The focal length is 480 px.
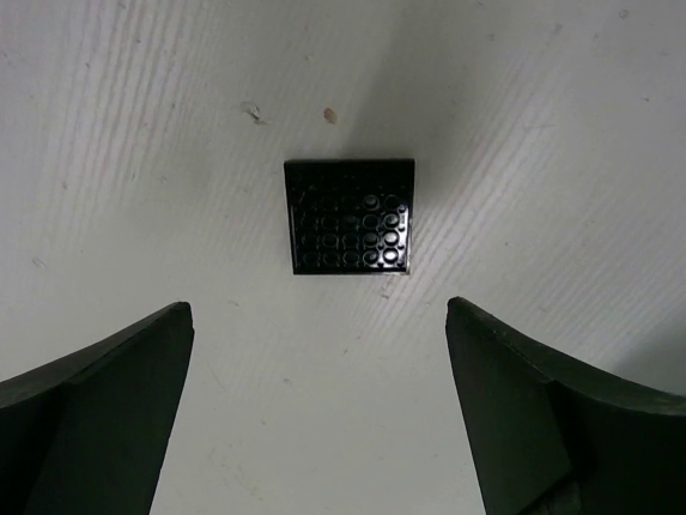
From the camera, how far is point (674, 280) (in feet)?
0.639

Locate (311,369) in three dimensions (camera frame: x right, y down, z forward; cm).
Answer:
(-1.5, 5.4, 22.8)

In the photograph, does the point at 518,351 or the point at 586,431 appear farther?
the point at 518,351

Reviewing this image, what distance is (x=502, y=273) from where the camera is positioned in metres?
0.197

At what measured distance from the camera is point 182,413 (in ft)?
0.812

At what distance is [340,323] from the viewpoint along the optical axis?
213 mm

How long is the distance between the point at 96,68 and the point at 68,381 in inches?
4.93

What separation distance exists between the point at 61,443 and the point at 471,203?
15.1 cm

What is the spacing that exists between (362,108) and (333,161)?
2.1 centimetres

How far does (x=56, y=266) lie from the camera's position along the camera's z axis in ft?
0.675

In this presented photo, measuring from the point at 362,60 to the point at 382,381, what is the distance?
0.476 feet

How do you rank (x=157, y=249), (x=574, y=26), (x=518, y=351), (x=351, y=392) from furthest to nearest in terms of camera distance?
(x=351, y=392) > (x=157, y=249) > (x=574, y=26) > (x=518, y=351)

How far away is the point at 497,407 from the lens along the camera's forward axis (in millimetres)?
105

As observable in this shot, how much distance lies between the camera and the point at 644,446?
0.055 metres

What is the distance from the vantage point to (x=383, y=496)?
27.2cm

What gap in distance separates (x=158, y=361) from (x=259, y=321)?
0.094 m

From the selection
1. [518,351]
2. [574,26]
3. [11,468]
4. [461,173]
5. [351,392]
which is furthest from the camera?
[351,392]

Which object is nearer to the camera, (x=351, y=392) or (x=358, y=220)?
(x=358, y=220)

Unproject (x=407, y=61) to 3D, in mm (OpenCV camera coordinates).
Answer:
(22, -66, 159)

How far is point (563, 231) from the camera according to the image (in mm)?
186

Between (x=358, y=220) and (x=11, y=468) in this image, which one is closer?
(x=11, y=468)

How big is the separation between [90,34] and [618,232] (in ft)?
0.681

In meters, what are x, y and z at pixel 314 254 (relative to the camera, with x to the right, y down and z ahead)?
(-0.012, -0.001, 0.193)
